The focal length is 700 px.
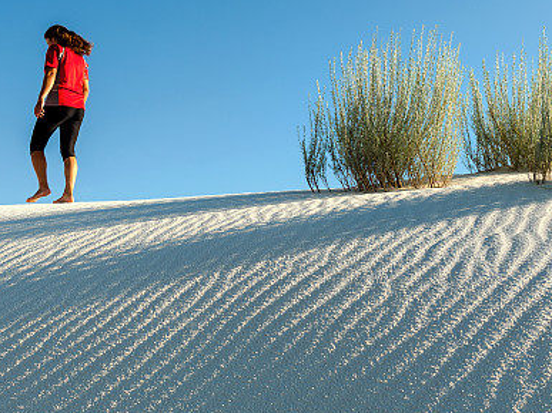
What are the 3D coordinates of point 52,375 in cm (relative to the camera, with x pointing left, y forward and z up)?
(87, 290, -66)

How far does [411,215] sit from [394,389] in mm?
1862

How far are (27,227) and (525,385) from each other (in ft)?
12.7

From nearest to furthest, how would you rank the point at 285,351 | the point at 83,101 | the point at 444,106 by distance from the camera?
the point at 285,351
the point at 444,106
the point at 83,101

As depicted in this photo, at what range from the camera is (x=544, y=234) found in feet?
11.5

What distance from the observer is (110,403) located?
2648mm

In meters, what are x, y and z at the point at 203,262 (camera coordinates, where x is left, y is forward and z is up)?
(0.37, 3.66, -0.28)

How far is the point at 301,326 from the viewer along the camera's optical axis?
2.84 metres

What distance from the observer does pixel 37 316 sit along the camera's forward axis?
3385 mm

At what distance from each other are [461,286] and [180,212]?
2705mm

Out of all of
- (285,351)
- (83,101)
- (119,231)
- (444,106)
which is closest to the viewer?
(285,351)

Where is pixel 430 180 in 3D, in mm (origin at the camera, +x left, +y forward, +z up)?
(-1397, 6204, 237)

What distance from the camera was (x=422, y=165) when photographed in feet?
20.3

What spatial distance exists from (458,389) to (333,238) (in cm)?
153

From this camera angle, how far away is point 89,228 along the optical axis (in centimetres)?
480

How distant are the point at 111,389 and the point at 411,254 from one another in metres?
1.49

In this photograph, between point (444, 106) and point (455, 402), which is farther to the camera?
point (444, 106)

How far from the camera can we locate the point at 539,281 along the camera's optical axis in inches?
115

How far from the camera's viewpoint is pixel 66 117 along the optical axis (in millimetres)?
8100

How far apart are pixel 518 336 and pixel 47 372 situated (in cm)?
184

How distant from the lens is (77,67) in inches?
325

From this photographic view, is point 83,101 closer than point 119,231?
No
